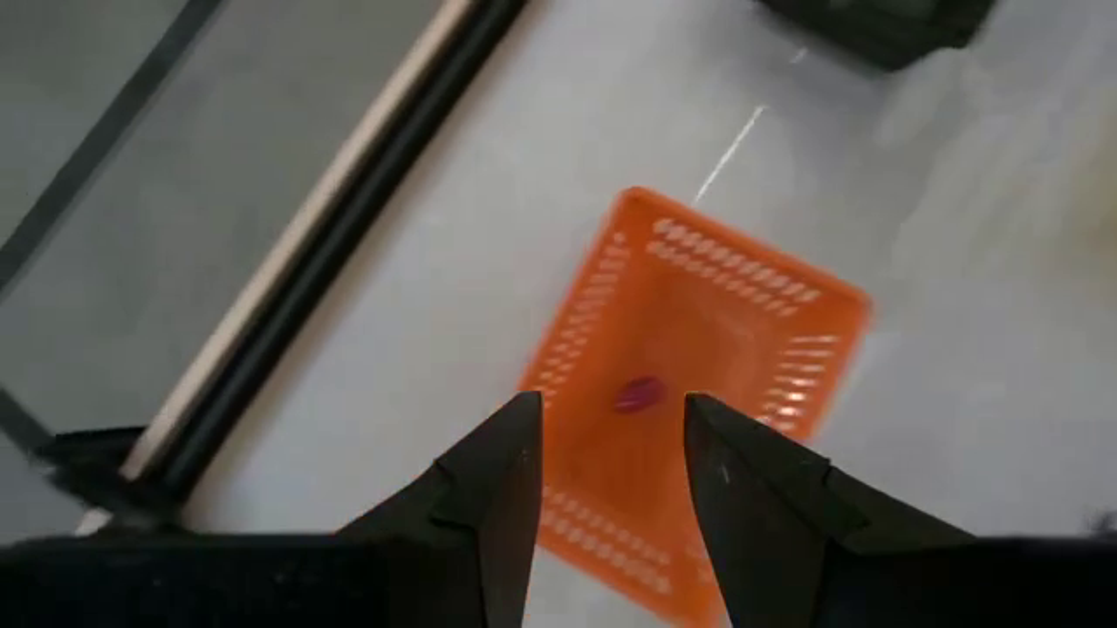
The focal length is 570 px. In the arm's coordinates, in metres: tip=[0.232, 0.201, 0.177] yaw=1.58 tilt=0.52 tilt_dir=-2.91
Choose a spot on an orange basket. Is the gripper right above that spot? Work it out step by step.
Orange basket: at (695, 313)
Where the gripper would land: (630, 414)
Error right in the image: about 0.034 m
Error up in the image: about 0.051 m
Image right, in the arm's axes = (cos(yaw), sin(yaw)) = (cos(1.58), sin(1.58)) = (-0.009, 1.000)
Image up, in the arm's axes = (-sin(yaw), cos(yaw)) = (-1.000, -0.009)
Move = error right * image right + error up * image up = 0.034 * (-0.009, 1.000) + 0.051 * (-1.000, -0.009) = (-0.051, 0.034) m
Goal = tip + move = (0.232, 0.201) + (-0.051, 0.034) = (0.181, 0.235) m
Length of the move = sqrt((-0.051)^2 + 0.034^2) = 0.061 m
Lined up (within 0.02 m)? 0.061 >= 0.02, so no
